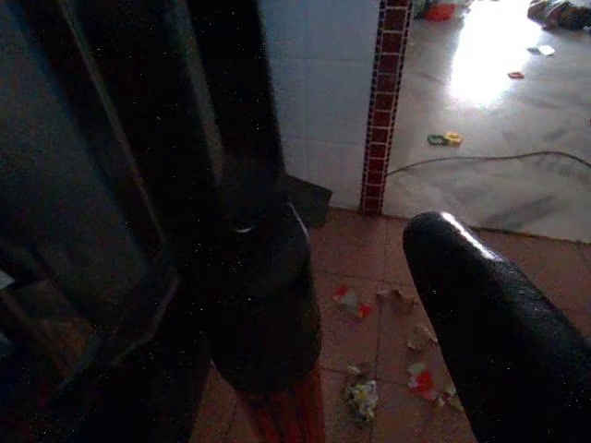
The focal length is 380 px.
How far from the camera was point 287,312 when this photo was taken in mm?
70

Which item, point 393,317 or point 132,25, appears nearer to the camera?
point 132,25

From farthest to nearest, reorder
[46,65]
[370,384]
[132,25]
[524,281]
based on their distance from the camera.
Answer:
[370,384], [46,65], [524,281], [132,25]

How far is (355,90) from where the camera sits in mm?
1003

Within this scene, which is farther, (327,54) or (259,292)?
(327,54)

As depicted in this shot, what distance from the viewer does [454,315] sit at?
0.08 meters

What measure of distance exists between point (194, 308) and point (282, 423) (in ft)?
0.15

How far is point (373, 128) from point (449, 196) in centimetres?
42.6

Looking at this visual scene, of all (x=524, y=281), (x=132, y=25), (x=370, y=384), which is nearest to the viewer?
(x=132, y=25)

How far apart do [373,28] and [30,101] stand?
752mm

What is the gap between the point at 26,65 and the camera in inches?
15.87

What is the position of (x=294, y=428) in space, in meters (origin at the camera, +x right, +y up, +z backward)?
(-0.001, -0.055, -0.101)

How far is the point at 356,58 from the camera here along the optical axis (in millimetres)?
951

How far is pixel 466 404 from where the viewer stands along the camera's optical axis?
70 mm

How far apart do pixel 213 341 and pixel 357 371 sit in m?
0.84

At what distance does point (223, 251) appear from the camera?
0.06m

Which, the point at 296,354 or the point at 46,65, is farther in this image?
the point at 46,65

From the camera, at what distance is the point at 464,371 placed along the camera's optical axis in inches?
2.76

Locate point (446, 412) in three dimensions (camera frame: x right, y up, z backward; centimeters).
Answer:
(31.2, -39.6, -78.2)

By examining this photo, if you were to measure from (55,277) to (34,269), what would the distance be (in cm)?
4.0

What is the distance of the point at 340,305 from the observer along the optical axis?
38.46 inches

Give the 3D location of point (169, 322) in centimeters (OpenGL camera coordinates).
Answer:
(-2.3, -1.8, -6.7)
